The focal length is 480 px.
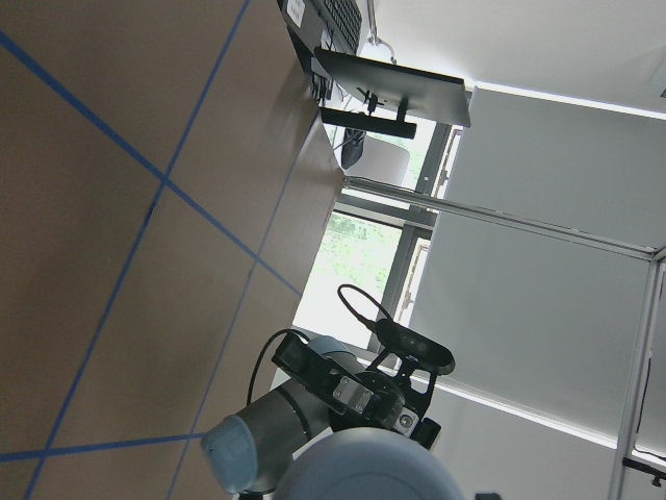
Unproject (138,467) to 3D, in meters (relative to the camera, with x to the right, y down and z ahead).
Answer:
(-0.323, 0.358, 0.803)

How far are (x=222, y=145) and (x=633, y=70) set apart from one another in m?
2.307

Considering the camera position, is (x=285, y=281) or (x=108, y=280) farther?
(x=285, y=281)

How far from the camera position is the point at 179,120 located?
68.7 centimetres

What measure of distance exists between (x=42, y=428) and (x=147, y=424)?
0.226 meters

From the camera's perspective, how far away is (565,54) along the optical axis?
2.338m

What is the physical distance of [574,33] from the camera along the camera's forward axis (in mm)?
2192

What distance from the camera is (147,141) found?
64.0 centimetres

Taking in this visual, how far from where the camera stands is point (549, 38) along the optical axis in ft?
7.427

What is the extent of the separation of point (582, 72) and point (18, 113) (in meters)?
2.606

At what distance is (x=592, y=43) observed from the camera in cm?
221.6

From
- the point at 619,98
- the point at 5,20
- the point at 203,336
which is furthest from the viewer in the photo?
the point at 619,98

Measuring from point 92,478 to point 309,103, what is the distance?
0.810 metres

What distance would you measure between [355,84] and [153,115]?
0.578m

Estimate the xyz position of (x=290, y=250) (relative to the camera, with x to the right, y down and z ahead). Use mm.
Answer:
(-103, -4, 1173)

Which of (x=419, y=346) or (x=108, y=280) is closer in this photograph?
(x=419, y=346)

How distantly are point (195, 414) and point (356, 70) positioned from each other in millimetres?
764

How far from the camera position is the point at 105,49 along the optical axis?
54.1 cm

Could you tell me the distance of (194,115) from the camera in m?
0.714

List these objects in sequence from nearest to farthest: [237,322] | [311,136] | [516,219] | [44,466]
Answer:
[44,466] → [237,322] → [311,136] → [516,219]

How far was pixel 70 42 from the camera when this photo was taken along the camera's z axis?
49.9 centimetres

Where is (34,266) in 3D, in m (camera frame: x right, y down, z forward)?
(-0.327, 0.015, 0.529)

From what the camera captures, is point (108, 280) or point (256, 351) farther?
point (256, 351)
